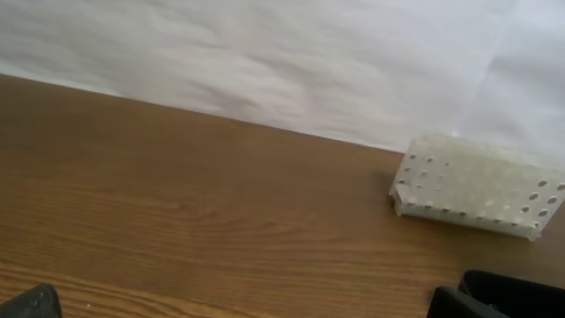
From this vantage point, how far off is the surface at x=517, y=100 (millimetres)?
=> 623 millimetres
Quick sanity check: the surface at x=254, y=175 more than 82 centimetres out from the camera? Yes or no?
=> no
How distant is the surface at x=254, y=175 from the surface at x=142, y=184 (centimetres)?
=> 14.6 centimetres
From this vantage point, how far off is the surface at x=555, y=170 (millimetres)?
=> 470 millimetres
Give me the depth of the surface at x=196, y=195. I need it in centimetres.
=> 43.2 centimetres
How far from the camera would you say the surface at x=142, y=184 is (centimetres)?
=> 42.7 centimetres
